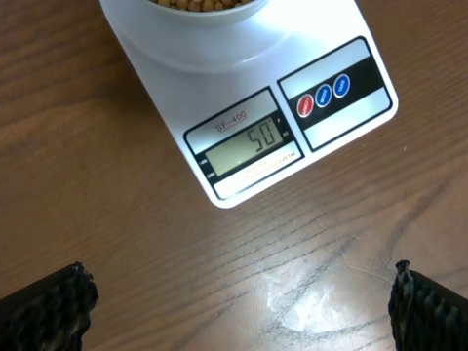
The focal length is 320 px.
**need to line up on the bowl at <224, 18>, how much each way
In inches, please. No need to be exact. Number only. Use signs: + is right and up.**
(0, 3)

**How far ahead of the fingertips, along the gripper's axis, is the bowl at <224, 18> in inches? No need to be exact. Number only.**
5

**I need to center on the scale at <269, 88>. Shift left or right?**
right

**What forward advance puts the fingertips level with the scale at <269, 88> in inches? No need to be exact. Number only.**
6

**up/down in my cam frame to face the scale at <269, 88>**
up

